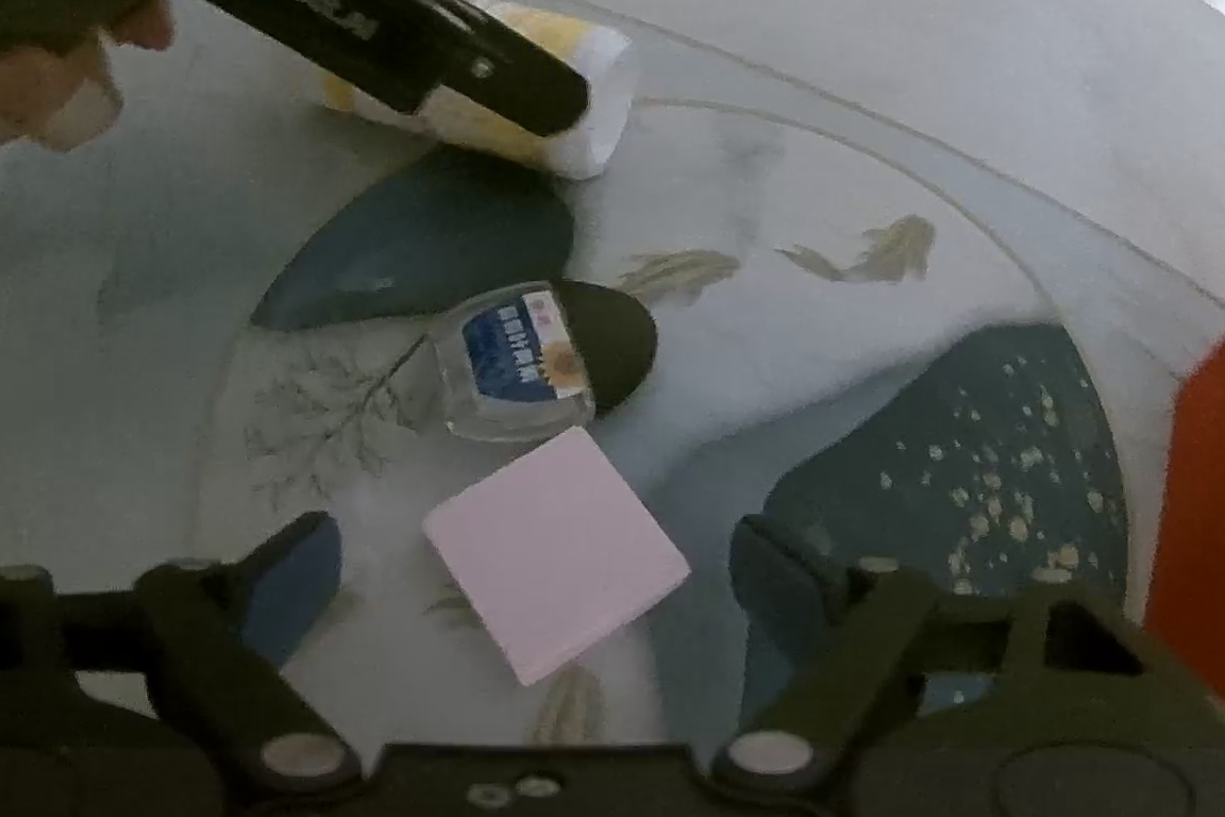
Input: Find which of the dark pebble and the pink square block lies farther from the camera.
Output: The dark pebble.
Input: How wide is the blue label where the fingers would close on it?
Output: 2.3 cm.
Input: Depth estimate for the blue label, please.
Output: 17.6 cm.
